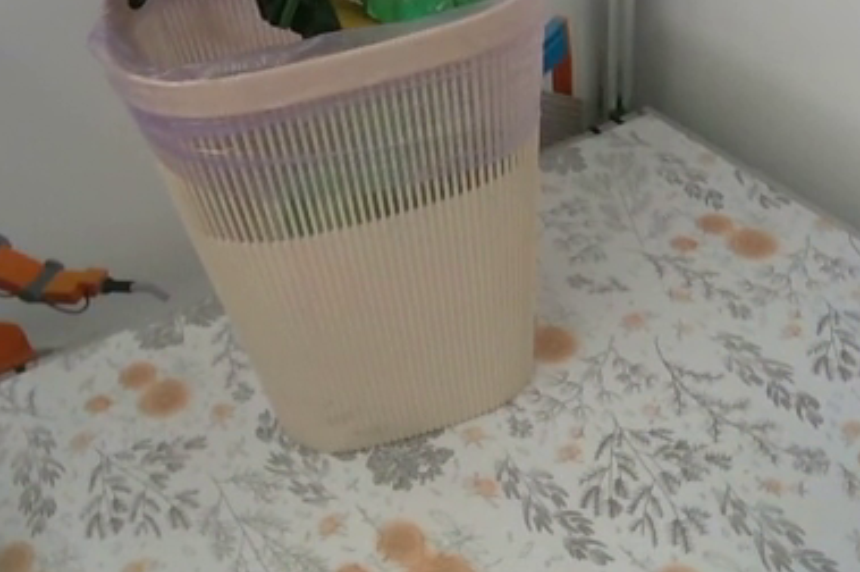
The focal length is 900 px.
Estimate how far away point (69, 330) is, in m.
0.835
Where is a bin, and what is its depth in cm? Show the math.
Position in the image: (382, 262)
Edges: (179, 219), (538, 130)
Apparent size = √((538 - 179)² + (219 - 130)²) = 370 px
Real size ≈ 21.2 cm
Distance = focal length × real size / apparent size = 900 × 21.2 / 370 = 51.6 cm
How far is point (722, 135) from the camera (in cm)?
91.6
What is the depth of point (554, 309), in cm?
72.0
